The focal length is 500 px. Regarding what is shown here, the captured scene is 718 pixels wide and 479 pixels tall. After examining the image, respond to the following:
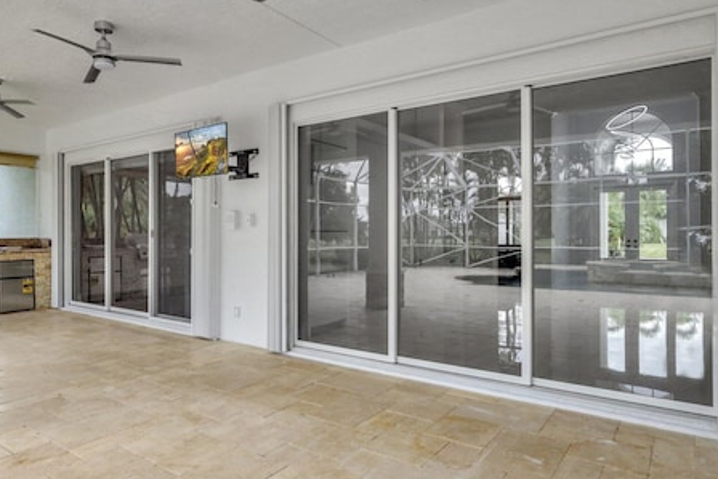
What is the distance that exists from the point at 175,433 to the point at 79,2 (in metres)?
3.16

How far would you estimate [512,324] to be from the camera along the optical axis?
3.87m

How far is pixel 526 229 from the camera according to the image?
3747mm

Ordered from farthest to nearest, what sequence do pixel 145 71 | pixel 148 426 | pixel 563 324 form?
pixel 145 71 → pixel 563 324 → pixel 148 426

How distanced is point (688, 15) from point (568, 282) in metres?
1.84

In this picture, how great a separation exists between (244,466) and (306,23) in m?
3.36

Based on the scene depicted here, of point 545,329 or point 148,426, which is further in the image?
point 545,329

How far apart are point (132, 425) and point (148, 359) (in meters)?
1.73

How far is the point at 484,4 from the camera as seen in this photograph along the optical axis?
149 inches

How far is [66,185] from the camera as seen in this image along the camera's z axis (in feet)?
25.3

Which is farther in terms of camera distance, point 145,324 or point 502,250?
point 145,324

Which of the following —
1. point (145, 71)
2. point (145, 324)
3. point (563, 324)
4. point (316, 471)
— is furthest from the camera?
point (145, 324)

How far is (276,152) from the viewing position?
5009 mm

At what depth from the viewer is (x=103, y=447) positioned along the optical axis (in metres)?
2.82

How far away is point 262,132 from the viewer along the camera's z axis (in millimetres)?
5250

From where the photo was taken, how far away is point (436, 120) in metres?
4.24

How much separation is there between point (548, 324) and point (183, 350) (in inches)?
143

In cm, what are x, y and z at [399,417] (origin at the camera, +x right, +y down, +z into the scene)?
(28, 121, 335)

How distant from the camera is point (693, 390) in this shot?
10.7 feet

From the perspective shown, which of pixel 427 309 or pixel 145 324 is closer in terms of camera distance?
pixel 427 309

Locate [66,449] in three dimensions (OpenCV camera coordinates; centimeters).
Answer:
(-167, 120, 279)

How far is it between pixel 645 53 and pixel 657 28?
0.16 m

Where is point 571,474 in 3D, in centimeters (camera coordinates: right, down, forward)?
(110, 122, 257)
